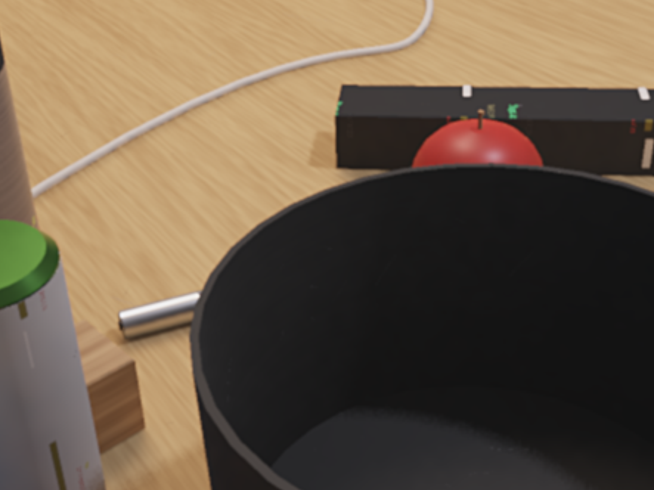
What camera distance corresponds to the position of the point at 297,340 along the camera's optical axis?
1.418 feet

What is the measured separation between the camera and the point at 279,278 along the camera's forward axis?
409 mm

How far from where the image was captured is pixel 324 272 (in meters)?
0.427

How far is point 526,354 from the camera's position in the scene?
468 millimetres

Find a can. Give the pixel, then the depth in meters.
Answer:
[9, 387], 0.345 meters

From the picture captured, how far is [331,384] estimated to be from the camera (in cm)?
45.9

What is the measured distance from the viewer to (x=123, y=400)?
45.4cm

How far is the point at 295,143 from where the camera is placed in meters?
0.687

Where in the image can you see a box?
(542, 115)

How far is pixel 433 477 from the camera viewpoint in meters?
0.437

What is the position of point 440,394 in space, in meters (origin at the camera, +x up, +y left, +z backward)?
(-0.066, -0.050, -0.479)
